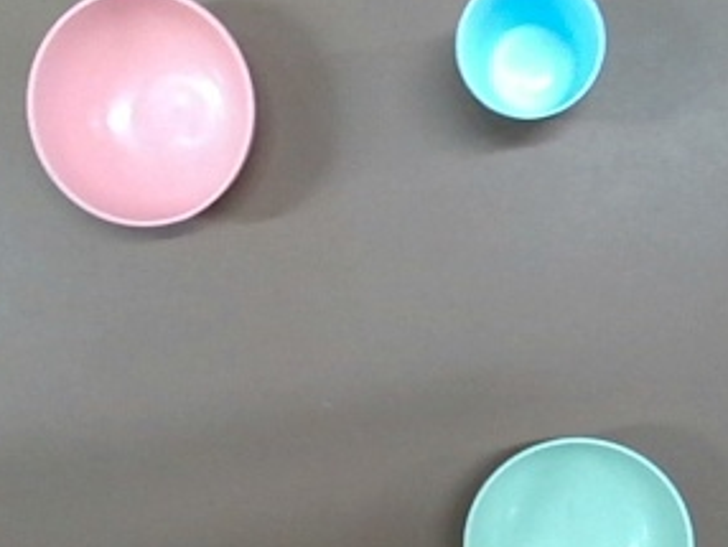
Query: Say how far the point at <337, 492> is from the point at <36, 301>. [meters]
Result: My estimate is 0.233m.
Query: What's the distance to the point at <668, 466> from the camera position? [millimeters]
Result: Close to 597mm.
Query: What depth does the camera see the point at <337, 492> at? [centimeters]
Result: Somewhere near 63.7cm.
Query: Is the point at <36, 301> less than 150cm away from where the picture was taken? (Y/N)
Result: Y
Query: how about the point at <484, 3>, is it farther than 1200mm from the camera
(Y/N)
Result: N
